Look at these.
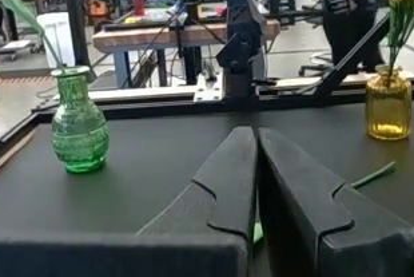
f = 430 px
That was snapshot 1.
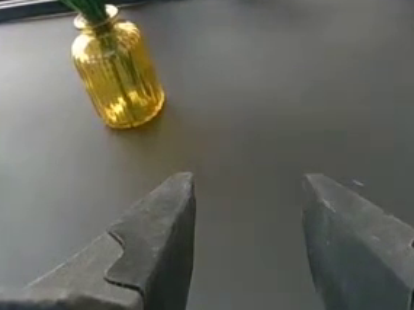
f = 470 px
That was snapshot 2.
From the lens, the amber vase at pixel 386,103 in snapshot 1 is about 59.0 centimeters away.
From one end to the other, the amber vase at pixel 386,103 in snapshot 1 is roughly 10.1 centimeters.
